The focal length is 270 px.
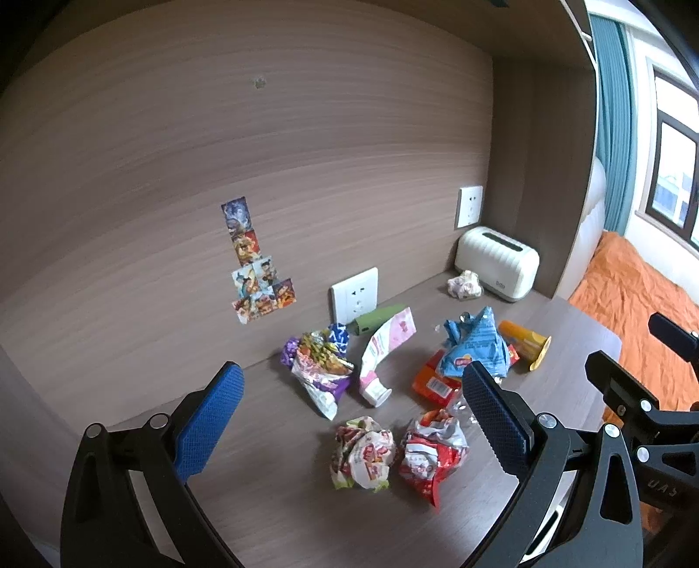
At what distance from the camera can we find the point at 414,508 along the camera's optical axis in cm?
21.1

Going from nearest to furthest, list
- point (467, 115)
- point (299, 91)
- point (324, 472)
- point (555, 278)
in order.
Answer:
point (299, 91) → point (324, 472) → point (467, 115) → point (555, 278)

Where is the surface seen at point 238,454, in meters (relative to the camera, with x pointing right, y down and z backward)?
(-0.136, 0.198, -0.267)

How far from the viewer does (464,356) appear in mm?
273

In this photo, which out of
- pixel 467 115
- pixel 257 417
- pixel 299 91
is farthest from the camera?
pixel 467 115

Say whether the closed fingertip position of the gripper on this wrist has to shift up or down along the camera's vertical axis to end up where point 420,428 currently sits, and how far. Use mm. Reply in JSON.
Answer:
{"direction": "down", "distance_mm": 112}

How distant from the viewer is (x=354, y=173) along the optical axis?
12.69 inches

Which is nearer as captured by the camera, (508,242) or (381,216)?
(381,216)

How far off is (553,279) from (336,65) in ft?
1.811

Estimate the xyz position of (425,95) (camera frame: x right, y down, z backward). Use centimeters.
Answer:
(11.5, -29.8, -31.1)

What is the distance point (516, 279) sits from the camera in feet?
1.421

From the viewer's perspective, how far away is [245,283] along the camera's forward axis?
1.030ft

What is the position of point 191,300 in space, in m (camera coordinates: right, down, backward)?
(-0.187, 0.008, -0.281)

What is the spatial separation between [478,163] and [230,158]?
46.3 cm

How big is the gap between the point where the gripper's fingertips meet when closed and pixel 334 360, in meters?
0.201

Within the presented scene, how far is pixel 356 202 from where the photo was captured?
348 millimetres

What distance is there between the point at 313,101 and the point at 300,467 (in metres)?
0.416

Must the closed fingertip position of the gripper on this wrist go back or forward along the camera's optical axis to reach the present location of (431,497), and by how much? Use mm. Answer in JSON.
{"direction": "forward", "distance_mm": 66}

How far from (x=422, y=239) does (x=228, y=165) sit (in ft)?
1.150

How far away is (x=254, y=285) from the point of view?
12.71 inches

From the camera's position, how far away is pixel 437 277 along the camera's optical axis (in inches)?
21.60

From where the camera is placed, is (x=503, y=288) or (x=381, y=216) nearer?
(x=381, y=216)

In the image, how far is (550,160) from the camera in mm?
355

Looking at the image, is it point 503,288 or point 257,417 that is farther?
point 503,288

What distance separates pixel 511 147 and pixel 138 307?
0.679 m

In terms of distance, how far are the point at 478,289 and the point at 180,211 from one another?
1.617ft

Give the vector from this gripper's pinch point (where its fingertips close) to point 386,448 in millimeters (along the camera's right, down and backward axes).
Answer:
(38, 121, -106)
